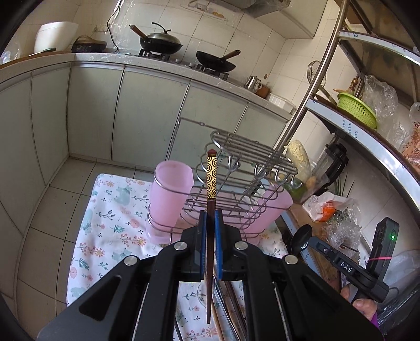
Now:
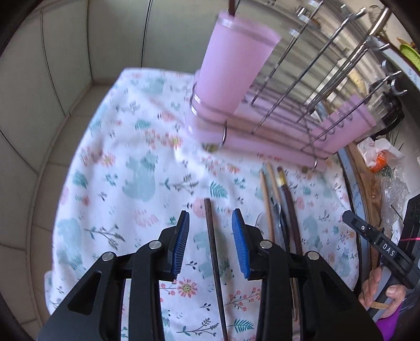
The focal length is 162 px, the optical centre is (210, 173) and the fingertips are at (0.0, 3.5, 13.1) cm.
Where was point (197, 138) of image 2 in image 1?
[154, 241]
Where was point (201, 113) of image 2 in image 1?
[155, 226]
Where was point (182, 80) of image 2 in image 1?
[143, 189]
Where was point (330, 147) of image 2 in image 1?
[255, 230]
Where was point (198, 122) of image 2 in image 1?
[154, 230]
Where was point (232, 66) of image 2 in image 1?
[166, 205]
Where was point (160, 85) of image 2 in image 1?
[127, 195]
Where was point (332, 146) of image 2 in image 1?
[257, 229]
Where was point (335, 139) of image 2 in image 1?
[256, 225]
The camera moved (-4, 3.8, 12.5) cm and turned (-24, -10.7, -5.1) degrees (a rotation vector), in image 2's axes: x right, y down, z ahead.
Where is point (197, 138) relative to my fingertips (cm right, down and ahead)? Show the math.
Match in image 1: (154, 241)
Lens distortion: too large to triangulate
Depth ≈ 19.4 cm
Right of the camera = (x - centre x) × depth / focal length = (197 - 210) × 19.4 / 162 = -1.6 cm
Down from the camera = (y - centre y) × depth / focal length = (138 - 173) × 19.4 / 162 = -4.2 cm
Offset = (right, down, depth) - fingertips = (-1.6, -4.2, 19.4) - (0.0, 3.5, 13.1) = (-1.6, -7.7, 6.3) cm
Would the fingertips close on that exact spot? no
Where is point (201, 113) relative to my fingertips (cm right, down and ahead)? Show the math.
Match in image 1: (155, 226)
Lens distortion: too large to triangulate
Depth ≈ 18.6 cm
Right of the camera ≈ -1.1 cm
Down from the camera ≈ -7.1 cm
Offset = (right, down, depth) - fingertips = (-1.1, -7.1, 18.6) - (0.0, 3.5, 13.1) = (-1.1, -10.6, 5.5) cm
Would the fingertips close on that exact spot? no
